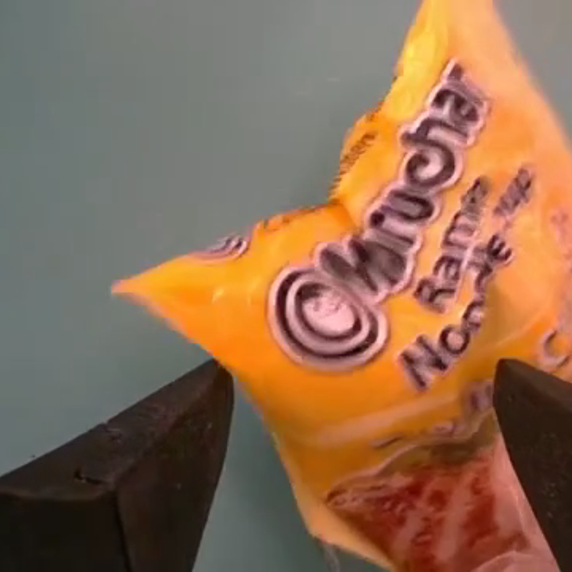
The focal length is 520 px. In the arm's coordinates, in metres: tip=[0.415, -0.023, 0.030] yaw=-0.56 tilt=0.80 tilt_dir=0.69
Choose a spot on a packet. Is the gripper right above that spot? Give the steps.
Packet: pixel (444, 302)
Spot straight below the gripper: (366, 381)
Gap right in the picture ≈ 0.008 m
Gap up in the picture ≈ 0.010 m
Picture right, in the arm's axes = (cos(yaw), sin(yaw)) = (cos(-0.56), sin(-0.56)) = (0.847, -0.531)
Picture up, in the arm's axes = (-sin(yaw), cos(yaw)) = (0.531, 0.847)
Move = gap right × picture right + gap up × picture up = 0.008 × (0.847, -0.531) + 0.010 × (0.531, 0.847) = (0.012, 0.004) m
Target = tip + move = (0.415, -0.023) + (0.012, 0.004) = (0.427, -0.019) m
Length of the move = √(0.012² + 0.004²) = 0.013 m
Lined up (within 0.02 m)? 0.013 < 0.02, so yes
